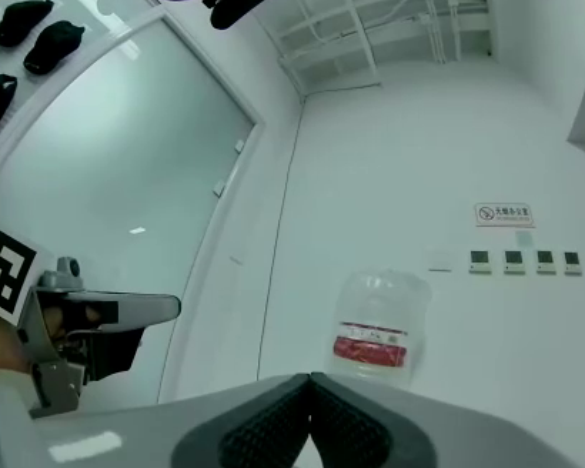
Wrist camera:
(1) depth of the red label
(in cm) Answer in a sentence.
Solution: The depth is 51cm.
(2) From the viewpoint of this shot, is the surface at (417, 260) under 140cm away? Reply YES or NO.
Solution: YES
